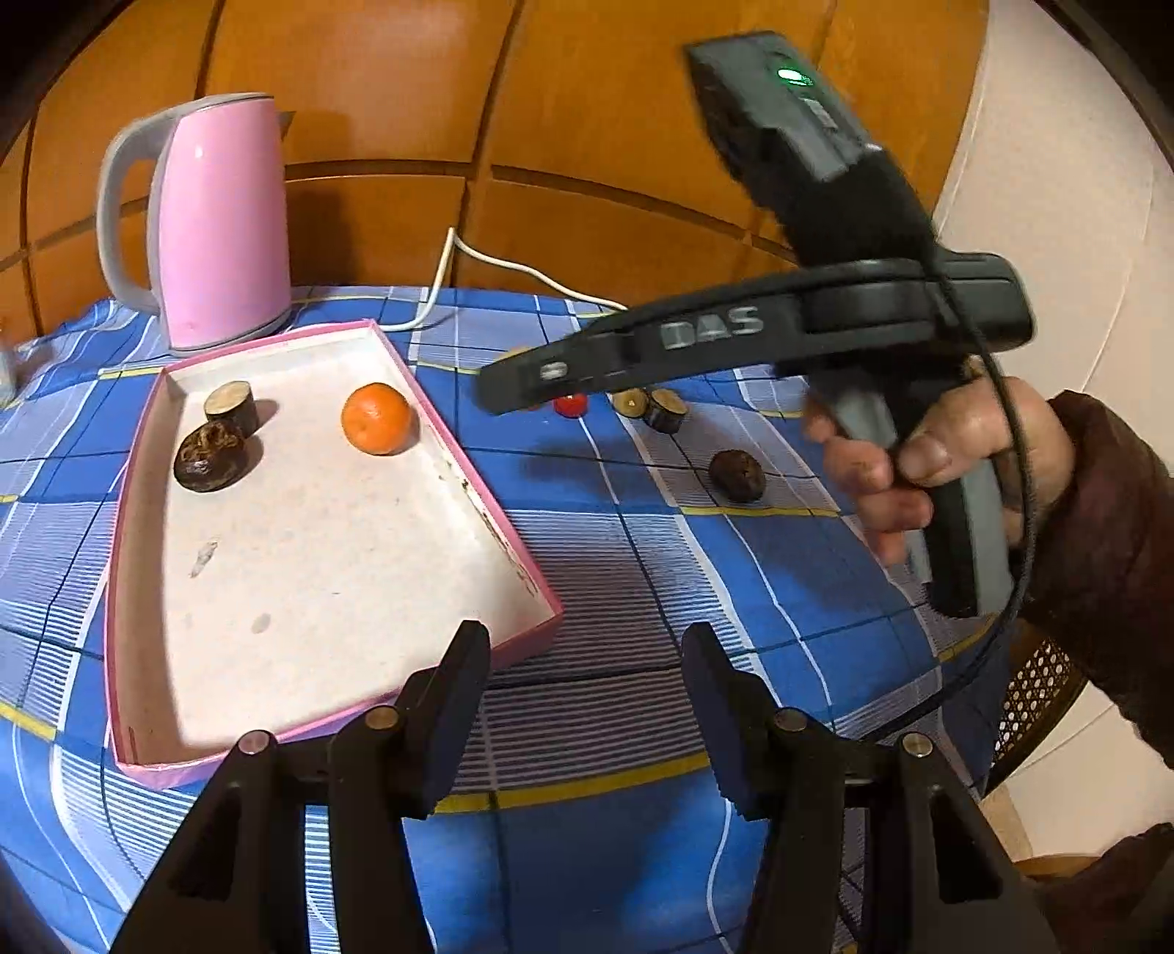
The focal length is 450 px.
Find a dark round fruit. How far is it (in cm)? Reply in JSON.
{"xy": [737, 476], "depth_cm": 31.1}
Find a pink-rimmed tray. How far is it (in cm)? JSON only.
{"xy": [337, 558], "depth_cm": 19.2}
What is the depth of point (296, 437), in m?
0.242
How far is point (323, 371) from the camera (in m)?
0.300
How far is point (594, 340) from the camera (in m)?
0.104
